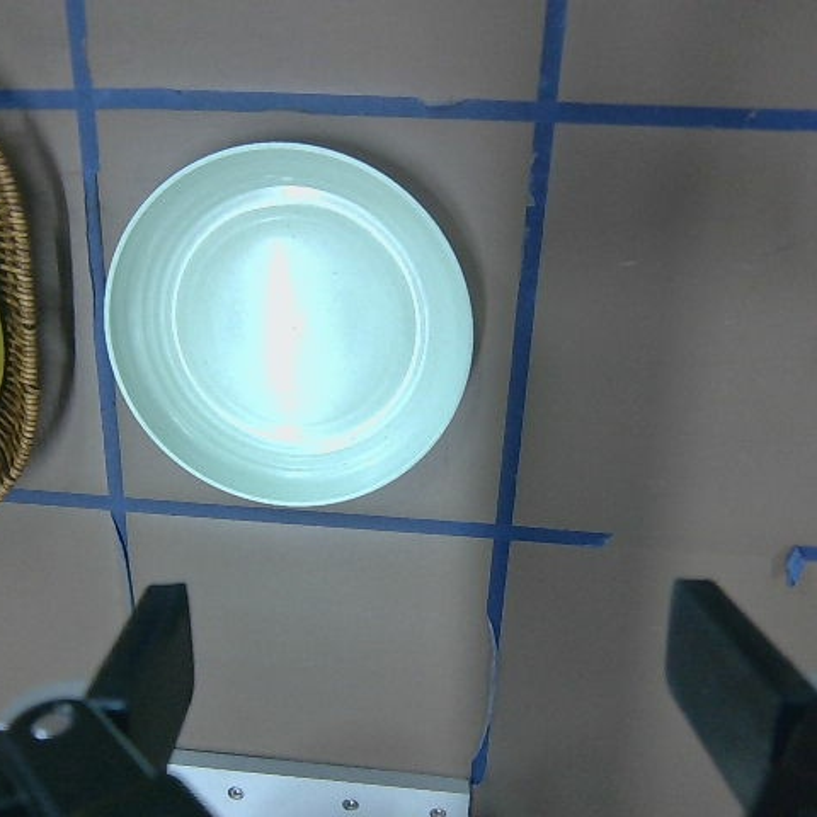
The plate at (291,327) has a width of 20 cm.
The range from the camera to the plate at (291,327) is 44 cm.
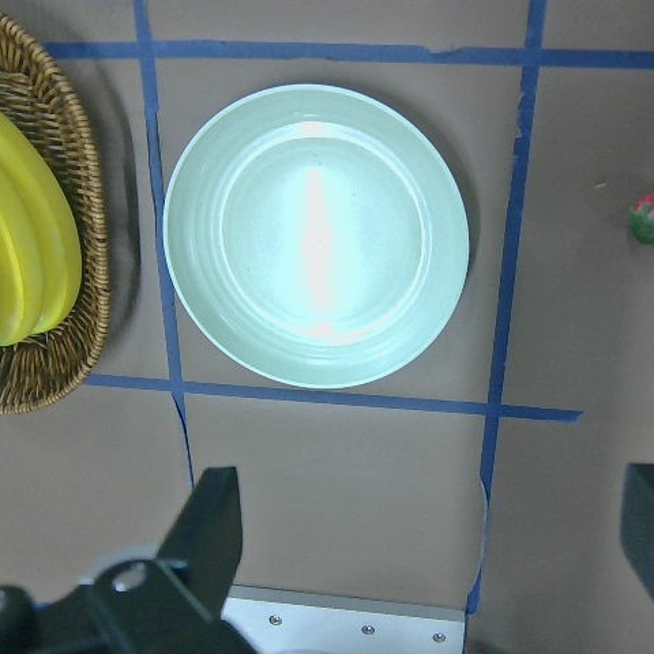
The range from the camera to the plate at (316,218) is 42 cm.
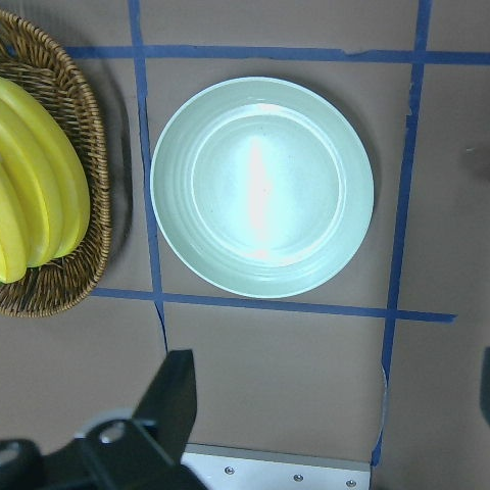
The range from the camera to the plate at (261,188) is 43 cm.
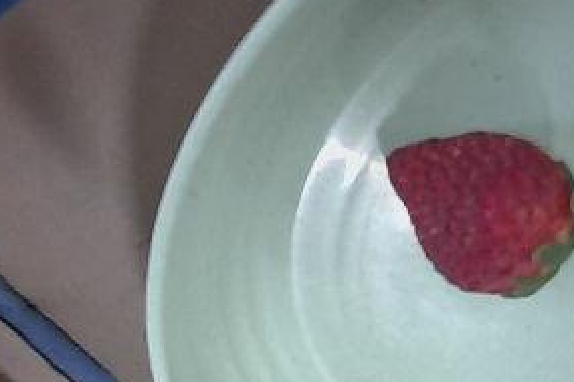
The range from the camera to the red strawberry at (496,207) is 19 cm.
